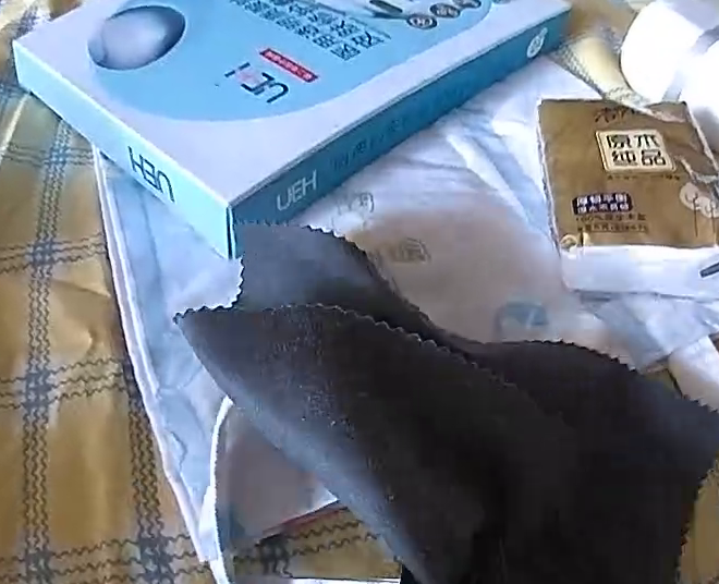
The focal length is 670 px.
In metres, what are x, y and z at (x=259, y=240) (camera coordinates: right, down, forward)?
(-0.025, -0.013, 0.168)

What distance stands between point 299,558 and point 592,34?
257mm

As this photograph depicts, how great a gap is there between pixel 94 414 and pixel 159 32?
0.14 meters

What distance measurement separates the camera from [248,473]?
5.49 inches

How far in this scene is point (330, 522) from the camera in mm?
141

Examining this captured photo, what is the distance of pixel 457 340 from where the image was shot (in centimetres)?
16.3

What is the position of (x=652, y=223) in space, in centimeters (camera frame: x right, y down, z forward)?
(7.9, -2.0, 17.2)

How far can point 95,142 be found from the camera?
0.695ft

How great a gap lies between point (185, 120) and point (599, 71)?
0.563 feet

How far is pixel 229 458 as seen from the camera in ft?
0.46

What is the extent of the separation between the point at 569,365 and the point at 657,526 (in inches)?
1.68

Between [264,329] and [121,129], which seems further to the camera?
[121,129]

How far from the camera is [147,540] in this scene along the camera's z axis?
0.441 feet

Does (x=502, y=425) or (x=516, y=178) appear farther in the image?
(x=516, y=178)

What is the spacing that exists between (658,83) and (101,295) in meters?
0.21

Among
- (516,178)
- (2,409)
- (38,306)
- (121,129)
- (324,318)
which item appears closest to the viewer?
(324,318)

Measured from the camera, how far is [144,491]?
0.464 ft

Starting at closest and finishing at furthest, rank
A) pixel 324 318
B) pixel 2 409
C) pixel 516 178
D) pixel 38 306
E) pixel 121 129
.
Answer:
pixel 324 318
pixel 2 409
pixel 38 306
pixel 121 129
pixel 516 178

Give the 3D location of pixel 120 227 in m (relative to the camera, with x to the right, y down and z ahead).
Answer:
(-0.072, -0.021, 0.193)

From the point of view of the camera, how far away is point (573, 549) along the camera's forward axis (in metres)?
0.12

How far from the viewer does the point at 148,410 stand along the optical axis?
155 millimetres

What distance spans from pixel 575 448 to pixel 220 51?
17.0 centimetres

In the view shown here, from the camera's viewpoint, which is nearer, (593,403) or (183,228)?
(593,403)
